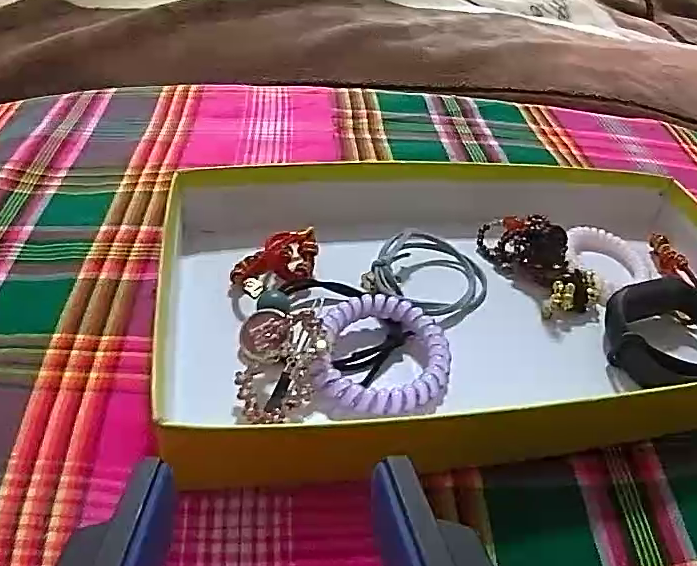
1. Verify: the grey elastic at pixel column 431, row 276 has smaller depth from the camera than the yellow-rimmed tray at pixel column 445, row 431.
no
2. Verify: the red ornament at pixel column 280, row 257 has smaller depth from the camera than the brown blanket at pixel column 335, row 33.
yes
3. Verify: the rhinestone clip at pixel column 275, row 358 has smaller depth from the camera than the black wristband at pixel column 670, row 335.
yes
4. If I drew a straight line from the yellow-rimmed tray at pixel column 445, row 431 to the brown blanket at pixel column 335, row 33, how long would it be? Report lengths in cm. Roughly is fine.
Looks like 70 cm.
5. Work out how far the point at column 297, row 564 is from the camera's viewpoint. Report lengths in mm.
It's 167 mm away.
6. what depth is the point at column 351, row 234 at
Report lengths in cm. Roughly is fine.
Estimated at 30 cm.
